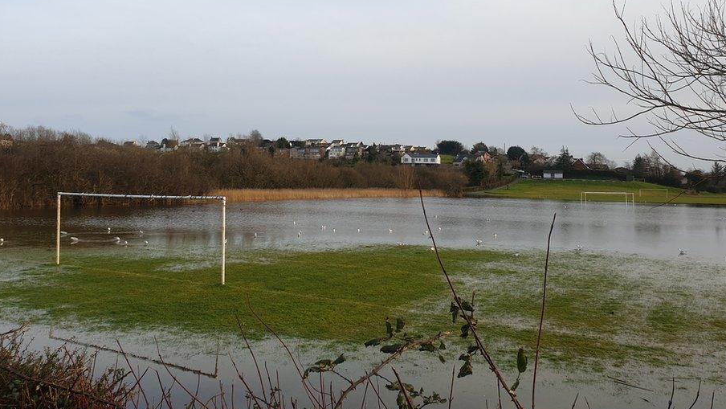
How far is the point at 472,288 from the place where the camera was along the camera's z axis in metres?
11.3

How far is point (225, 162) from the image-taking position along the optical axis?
57329 millimetres

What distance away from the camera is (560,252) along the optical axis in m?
17.9

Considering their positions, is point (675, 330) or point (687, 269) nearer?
point (675, 330)

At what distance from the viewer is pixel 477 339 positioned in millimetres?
2038

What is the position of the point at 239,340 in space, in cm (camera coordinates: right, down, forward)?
(-161, 178, 765)

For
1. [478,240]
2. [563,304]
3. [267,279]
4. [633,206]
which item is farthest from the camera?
[633,206]

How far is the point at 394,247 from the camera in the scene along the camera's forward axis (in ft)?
61.2

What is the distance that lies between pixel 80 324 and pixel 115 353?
148 cm

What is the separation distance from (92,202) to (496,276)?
3222 cm

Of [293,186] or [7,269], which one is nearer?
[7,269]

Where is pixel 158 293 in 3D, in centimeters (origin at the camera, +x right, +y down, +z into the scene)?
(-363, 158, 1039)

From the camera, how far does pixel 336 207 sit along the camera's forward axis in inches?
1567

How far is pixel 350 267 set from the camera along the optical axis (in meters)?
13.9

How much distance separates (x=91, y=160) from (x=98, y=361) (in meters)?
36.9

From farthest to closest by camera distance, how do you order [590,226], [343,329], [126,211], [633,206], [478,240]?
1. [633,206]
2. [126,211]
3. [590,226]
4. [478,240]
5. [343,329]

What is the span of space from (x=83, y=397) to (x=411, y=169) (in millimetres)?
63981

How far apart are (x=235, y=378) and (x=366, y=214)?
2811 cm

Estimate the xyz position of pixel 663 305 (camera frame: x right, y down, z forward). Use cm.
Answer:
(527, 177, 1025)

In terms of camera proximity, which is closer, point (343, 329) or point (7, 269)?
point (343, 329)

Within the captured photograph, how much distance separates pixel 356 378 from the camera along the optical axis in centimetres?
635

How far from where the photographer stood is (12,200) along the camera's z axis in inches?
1330

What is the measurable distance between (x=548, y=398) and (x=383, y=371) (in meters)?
1.85
